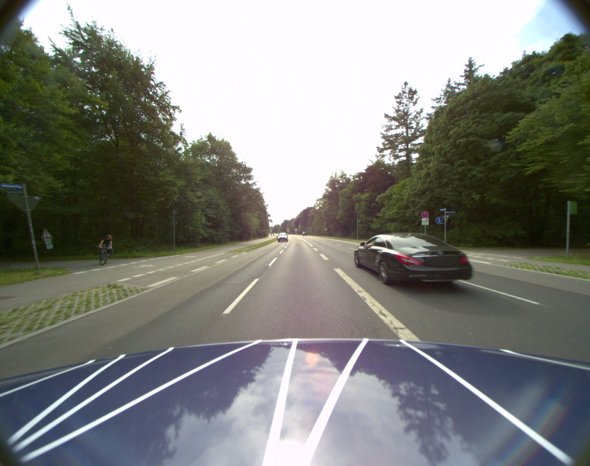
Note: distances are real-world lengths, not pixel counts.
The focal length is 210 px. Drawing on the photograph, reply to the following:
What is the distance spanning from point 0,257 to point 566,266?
3575 cm

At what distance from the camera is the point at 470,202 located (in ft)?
58.4

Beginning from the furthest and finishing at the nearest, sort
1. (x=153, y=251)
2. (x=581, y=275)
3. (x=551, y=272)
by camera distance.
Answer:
(x=153, y=251) > (x=551, y=272) > (x=581, y=275)

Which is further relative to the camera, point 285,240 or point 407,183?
point 285,240

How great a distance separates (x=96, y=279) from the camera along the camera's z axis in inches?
324

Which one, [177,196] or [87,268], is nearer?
[87,268]

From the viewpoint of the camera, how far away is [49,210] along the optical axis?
14.7 metres

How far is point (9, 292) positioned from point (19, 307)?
2.44 m

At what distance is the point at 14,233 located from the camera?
17199 millimetres

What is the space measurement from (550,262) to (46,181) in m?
25.1

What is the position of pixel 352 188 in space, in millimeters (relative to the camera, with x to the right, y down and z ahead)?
(12114, -10057, 44499)

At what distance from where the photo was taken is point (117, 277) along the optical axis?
8.46 metres

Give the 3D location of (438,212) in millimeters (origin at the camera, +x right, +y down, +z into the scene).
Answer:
(14148, -2229, 20586)

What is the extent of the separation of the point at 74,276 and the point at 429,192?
26138 millimetres

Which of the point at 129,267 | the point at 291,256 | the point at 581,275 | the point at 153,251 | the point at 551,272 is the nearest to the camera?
the point at 581,275

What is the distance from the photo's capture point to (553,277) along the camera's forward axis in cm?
660

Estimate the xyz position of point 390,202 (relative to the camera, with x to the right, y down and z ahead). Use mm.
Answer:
(13424, -4651, 29439)

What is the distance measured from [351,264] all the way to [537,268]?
7353mm

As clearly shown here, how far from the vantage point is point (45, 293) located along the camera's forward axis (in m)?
6.34

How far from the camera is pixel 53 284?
745cm

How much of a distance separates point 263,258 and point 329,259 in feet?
14.8

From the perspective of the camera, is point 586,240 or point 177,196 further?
point 586,240

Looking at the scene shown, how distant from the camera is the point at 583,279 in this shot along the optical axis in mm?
6366
